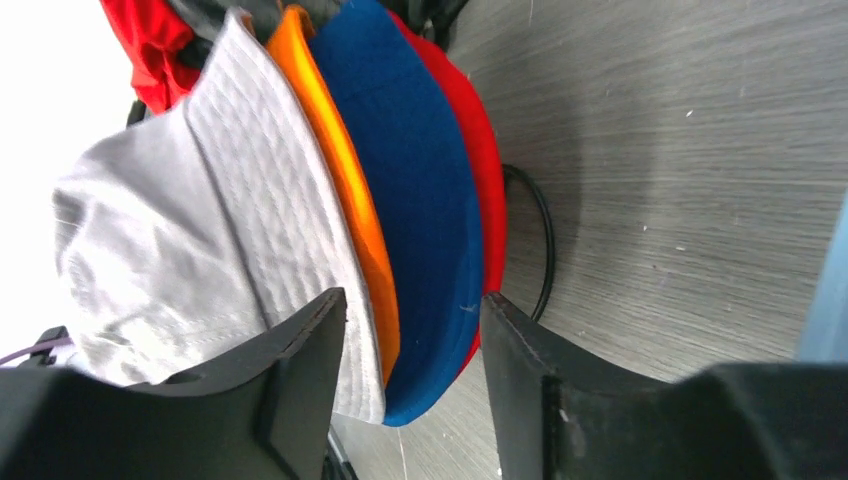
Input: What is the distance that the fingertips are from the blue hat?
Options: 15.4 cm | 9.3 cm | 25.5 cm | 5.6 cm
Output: 9.3 cm
